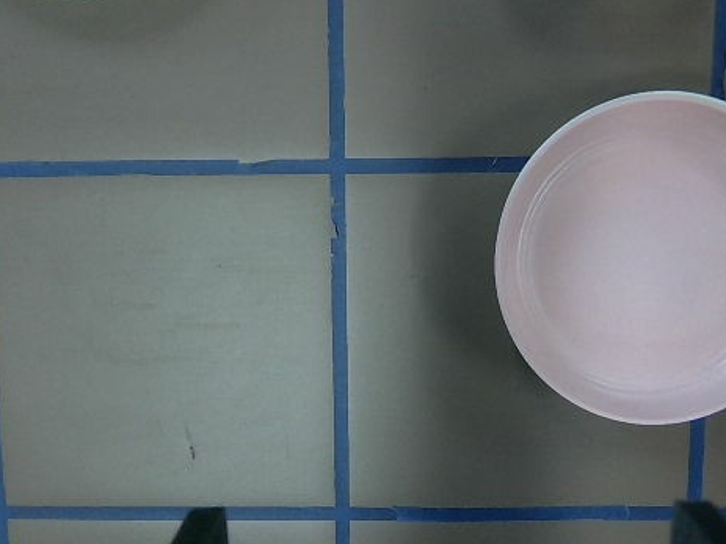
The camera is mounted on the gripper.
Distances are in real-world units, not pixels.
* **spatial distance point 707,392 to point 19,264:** 18 inches.
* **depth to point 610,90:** 18 inches.
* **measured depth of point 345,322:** 19 inches.
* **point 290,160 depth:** 19 inches.
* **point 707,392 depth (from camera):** 18 inches.
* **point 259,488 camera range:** 20 inches.
